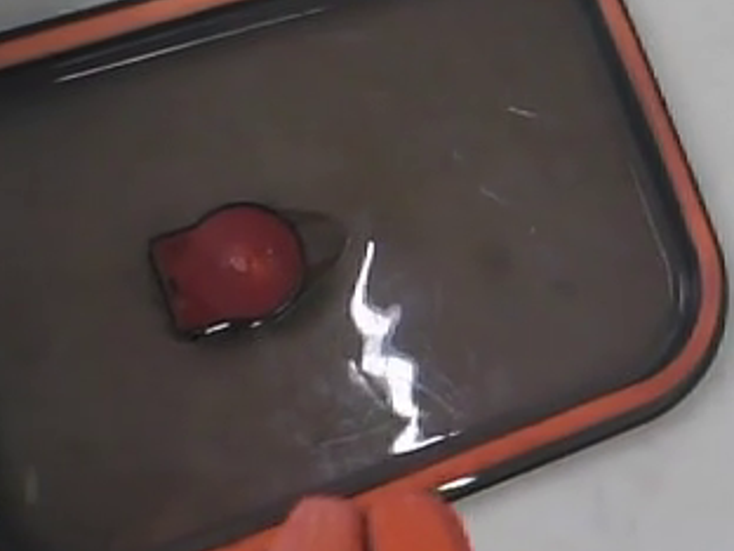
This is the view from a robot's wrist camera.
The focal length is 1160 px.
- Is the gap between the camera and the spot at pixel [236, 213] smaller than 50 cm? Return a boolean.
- true
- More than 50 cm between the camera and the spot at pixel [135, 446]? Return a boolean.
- false
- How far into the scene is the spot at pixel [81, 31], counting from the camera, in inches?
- I'd say 12.1 in.
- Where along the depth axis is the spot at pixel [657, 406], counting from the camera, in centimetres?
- 31.8 cm.
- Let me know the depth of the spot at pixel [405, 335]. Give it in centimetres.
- Close to 31.8 cm.
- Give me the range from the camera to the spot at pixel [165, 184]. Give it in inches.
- Roughly 12.3 in from the viewpoint.
